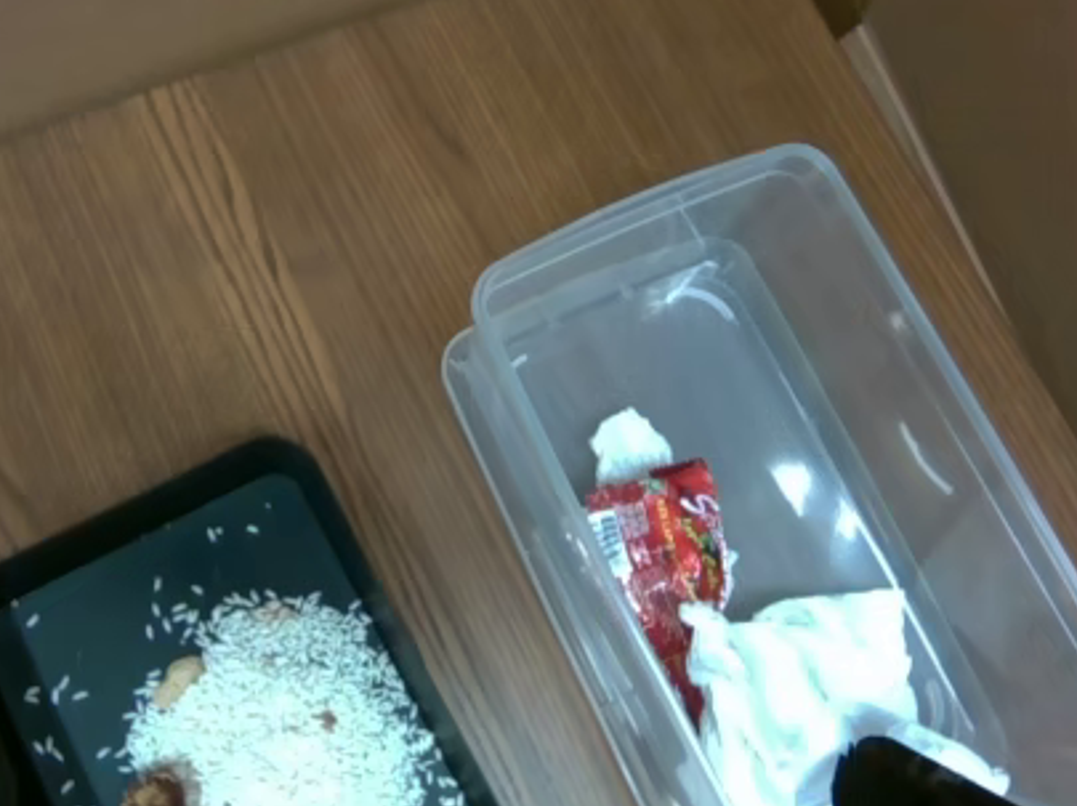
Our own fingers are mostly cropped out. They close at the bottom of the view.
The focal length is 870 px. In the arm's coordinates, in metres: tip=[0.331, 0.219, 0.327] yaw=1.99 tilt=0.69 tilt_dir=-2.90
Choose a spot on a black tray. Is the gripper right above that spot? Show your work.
Black tray: pixel (73, 583)
Where the gripper would land: (326, 687)
Gap right in the image: about -0.122 m
Gap up in the image: about 0.047 m
Image right, in the arm's axes = (cos(yaw), sin(yaw)) = (cos(1.99), sin(1.99)) = (-0.407, 0.913)
Image up, in the arm's axes = (-sin(yaw), cos(yaw)) = (-0.913, -0.407)
Move = gap right * image right + gap up * image up = -0.122 * (-0.407, 0.913) + 0.047 * (-0.913, -0.407) = (0.007, -0.131) m
New position = tip + move = (0.331, 0.219) + (0.007, -0.131) = (0.338, 0.088) m
Distance to move = sqrt(0.007^2 + (-0.131)^2) = 0.131 m
Lined up (within 0.02 m)? 0.131 >= 0.02, so no
